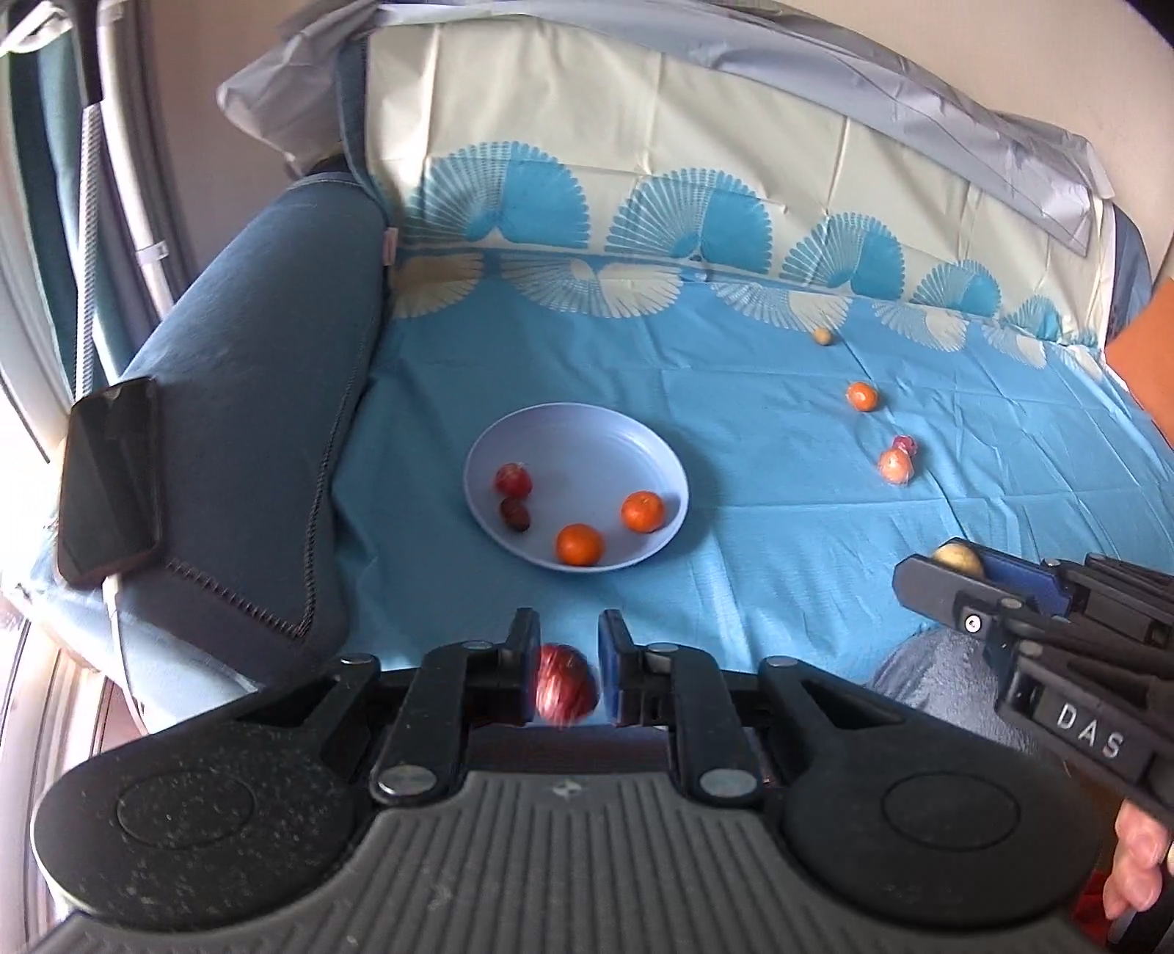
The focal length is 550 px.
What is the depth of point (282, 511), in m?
0.348
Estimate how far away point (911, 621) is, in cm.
42.5
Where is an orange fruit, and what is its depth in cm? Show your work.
Location: (577, 544)
Endpoints: (555, 544), (604, 544)
Apparent span = 604 − 555 = 49 px
Actual span ≈ 3.9 cm
Depth = focal length × actual span / apparent span = 550 × 3.9 / 49 = 43.8 cm
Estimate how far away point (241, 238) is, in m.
0.496
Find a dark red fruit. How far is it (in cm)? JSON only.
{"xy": [515, 514], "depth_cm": 45.6}
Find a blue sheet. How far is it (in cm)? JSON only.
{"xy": [1033, 461], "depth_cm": 60.6}
